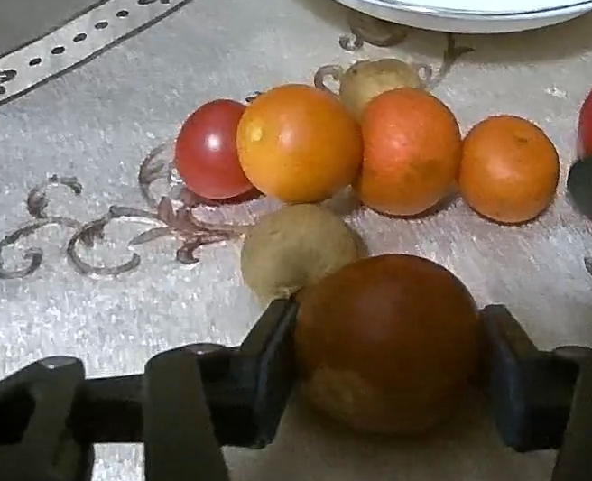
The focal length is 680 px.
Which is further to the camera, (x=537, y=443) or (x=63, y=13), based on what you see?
(x=63, y=13)

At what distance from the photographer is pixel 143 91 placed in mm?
229

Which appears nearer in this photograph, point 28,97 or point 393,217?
point 393,217

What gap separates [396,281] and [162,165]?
0.102 metres

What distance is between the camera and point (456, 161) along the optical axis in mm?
176

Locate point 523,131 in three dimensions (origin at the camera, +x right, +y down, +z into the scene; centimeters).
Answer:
(6.3, -3.0, 17.7)

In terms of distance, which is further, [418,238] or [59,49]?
[59,49]

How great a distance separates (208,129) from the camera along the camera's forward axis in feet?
0.597

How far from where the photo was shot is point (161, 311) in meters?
0.177

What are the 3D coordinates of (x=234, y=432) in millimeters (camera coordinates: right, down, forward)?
(-11, 32, 107)

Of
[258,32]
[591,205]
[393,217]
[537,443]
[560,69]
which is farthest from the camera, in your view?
[258,32]

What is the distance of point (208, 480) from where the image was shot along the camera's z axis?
0.238ft

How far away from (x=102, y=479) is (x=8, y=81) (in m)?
0.158

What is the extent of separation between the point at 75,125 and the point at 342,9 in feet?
0.366

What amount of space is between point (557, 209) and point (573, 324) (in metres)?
0.039

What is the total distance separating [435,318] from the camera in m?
0.128

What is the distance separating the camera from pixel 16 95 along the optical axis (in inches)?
9.07

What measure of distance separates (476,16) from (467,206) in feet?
0.197

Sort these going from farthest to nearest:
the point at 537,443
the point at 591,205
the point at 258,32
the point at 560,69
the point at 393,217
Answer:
the point at 258,32
the point at 560,69
the point at 393,217
the point at 591,205
the point at 537,443

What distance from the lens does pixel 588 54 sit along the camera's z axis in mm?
227

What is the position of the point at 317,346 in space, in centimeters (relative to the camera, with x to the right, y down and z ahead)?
(0.4, 2.1, 13.3)

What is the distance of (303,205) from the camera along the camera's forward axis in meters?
0.169

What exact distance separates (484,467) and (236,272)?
8.2 cm
